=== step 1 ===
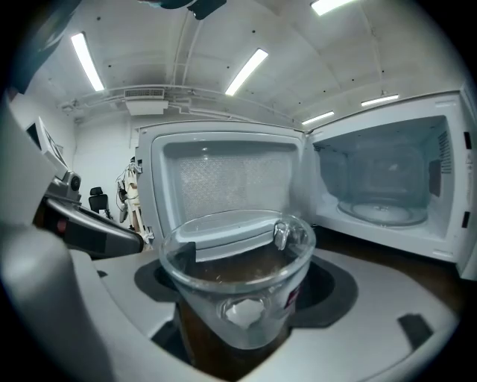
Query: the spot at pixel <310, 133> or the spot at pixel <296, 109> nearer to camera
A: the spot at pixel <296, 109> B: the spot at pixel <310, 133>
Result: B
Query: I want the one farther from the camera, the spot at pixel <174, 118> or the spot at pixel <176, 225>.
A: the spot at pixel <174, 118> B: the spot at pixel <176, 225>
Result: A
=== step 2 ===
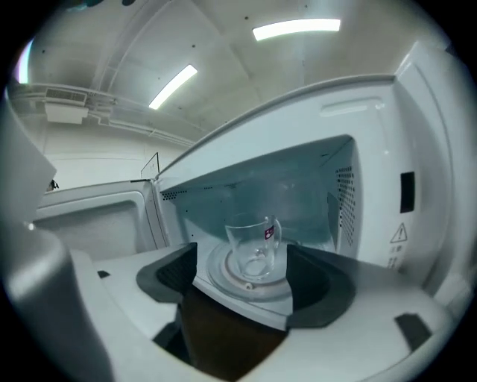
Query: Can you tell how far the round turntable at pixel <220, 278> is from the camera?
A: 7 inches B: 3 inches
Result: A
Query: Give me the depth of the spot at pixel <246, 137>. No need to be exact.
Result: 3 inches
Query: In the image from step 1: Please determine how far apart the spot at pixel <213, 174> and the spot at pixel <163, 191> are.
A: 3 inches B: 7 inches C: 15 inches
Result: A
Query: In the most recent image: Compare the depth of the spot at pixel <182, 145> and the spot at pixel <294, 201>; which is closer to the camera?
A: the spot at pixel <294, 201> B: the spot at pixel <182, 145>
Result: A
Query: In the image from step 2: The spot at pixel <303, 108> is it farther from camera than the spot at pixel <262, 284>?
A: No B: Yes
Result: A
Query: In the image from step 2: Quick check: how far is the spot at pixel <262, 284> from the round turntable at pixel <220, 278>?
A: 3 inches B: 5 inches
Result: A
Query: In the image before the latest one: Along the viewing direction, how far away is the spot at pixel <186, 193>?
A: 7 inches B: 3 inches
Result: A
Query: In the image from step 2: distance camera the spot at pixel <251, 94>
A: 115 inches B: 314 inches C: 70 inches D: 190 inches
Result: A
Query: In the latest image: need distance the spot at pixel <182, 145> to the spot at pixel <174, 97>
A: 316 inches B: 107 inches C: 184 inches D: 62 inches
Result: D
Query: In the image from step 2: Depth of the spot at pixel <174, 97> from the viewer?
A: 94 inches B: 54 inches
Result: A
